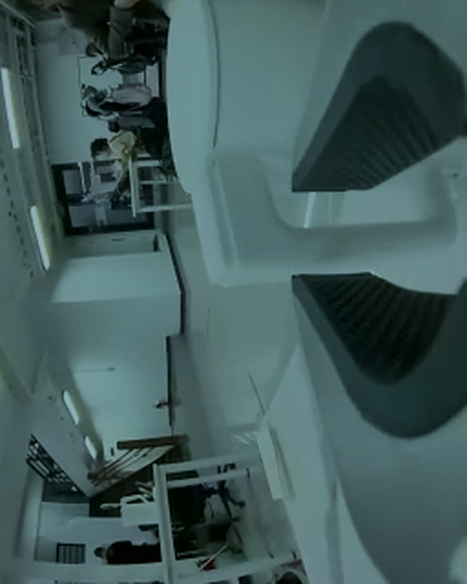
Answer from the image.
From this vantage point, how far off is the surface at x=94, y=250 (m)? 5.02 meters
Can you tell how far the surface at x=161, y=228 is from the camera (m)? 5.73 meters
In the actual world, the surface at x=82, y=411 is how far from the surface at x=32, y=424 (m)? 2.36 meters
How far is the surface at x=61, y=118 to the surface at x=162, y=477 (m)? 5.40 meters
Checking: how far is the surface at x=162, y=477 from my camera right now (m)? 1.73 meters
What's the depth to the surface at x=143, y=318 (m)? 4.83 meters
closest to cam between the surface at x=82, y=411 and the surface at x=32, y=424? The surface at x=32, y=424
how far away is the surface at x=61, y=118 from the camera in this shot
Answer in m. 3.62 meters
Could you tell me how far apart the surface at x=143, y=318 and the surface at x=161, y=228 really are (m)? 2.07 meters
